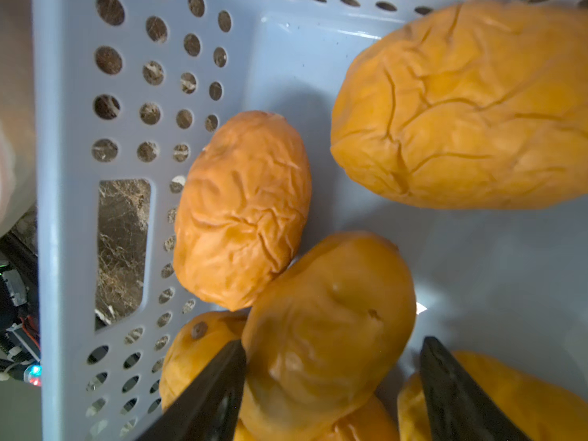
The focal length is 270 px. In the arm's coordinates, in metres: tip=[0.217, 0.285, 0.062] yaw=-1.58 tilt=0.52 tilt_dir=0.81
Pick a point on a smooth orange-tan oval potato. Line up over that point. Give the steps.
Smooth orange-tan oval potato: at (246, 194)
Spot straight below the gripper: (333, 353)
Gap right in the picture ~ -0.036 m
Gap up in the picture ~ 0.052 m
Picture right, in the arm's axes = (cos(yaw), sin(yaw)) = (cos(-1.58), sin(-1.58)) = (-0.009, -1.000)
Picture up, in the arm's axes = (-sin(yaw), cos(yaw)) = (1.000, -0.009)
Move = gap right * picture right + gap up * picture up = -0.036 * (-0.009, -1.000) + 0.052 * (1.000, -0.009) = (0.052, 0.036) m
Goal = tip + move = (0.217, 0.285) + (0.052, 0.036) = (0.269, 0.321) m
Length of the move = sqrt(0.052**2 + 0.036**2) = 0.063 m
Already lined up (within 0.02 m)? 0.063 >= 0.02, so no
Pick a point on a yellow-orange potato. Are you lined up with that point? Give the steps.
Yellow-orange potato: at (331, 319)
Spot straight below the gripper: (333, 353)
Gap right in the picture ~ 0.003 m
Gap up in the picture ~ 0.017 m
Picture right, in the arm's axes = (cos(yaw), sin(yaw)) = (cos(-1.58), sin(-1.58)) = (-0.009, -1.000)
Picture up, in the arm's axes = (-sin(yaw), cos(yaw)) = (1.000, -0.009)
Move = gap right * picture right + gap up * picture up = 0.003 * (-0.009, -1.000) + 0.017 * (1.000, -0.009) = (0.017, -0.003) m
Goal = tip + move = (0.217, 0.285) + (0.017, -0.003) = (0.234, 0.282) m
Length of the move = sqrt(0.017**2 + (-0.003)**2) = 0.017 m
Lined up (within 0.02 m)? 0.017 < 0.02, so yes
